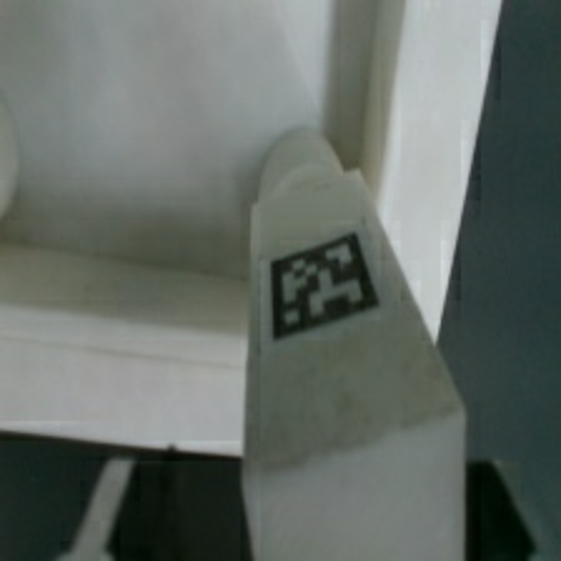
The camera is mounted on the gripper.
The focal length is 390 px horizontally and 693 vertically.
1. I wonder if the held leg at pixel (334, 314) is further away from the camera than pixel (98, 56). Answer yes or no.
No
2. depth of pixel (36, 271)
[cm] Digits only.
13.5
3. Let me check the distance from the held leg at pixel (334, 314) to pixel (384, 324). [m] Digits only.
0.010
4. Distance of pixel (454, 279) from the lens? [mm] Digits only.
161
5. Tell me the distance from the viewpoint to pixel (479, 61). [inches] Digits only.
4.5
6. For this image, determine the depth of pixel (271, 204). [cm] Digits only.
11.0
